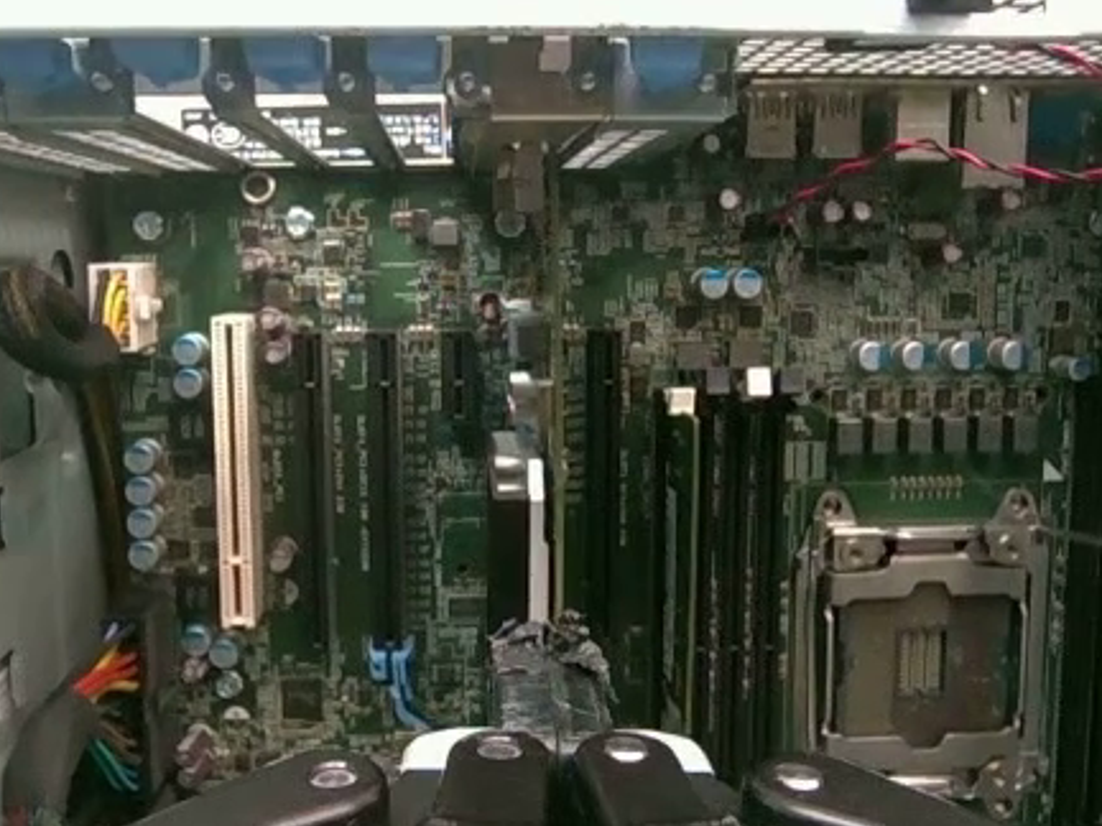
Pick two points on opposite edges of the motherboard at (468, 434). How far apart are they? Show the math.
Real size ≈ 27.5 cm
Edge pixels: (123, 418), (1076, 464)
Apparent size = √((1076 - 123)² + (464 - 418)²) = 954 px
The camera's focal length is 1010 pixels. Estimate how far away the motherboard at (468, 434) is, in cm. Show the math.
Depth = focal length · real size / apparent size = 1010 · 27.5 / 954 = 29.1 cm
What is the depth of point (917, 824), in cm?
9.3
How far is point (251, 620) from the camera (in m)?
0.275
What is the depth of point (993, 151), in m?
0.254
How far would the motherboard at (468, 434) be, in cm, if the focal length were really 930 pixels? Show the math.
Depth = focal length · real size / apparent size = 930 · 27.5 / 954 = 26.8 cm
